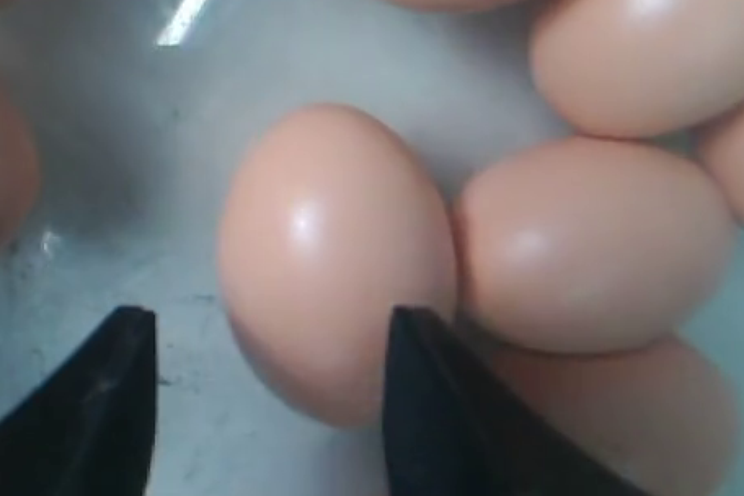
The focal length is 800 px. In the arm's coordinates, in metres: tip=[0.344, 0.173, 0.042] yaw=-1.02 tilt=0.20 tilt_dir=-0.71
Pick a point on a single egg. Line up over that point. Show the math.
Single egg: at (335, 256)
Where the gripper would land: (268, 339)
Gap right in the picture ≈ 0.011 m
Gap up in the picture ≈ 0.013 m
Picture right, in the arm's axes = (cos(yaw), sin(yaw)) = (cos(-1.02), sin(-1.02)) = (0.523, -0.852)
Picture up, in the arm's axes = (-sin(yaw), cos(yaw)) = (0.852, 0.523)
Move = gap right × picture right + gap up × picture up = 0.011 × (0.523, -0.852) + 0.013 × (0.852, 0.523) = (0.017, -0.003) m
Target = tip + move = (0.344, 0.173) + (0.017, -0.003) = (0.361, 0.170) m
Distance to move = √(0.017² + (-0.003)²) = 0.017 m
Lined up to begin with (within 0.02 m)? 0.017 < 0.02, so yes
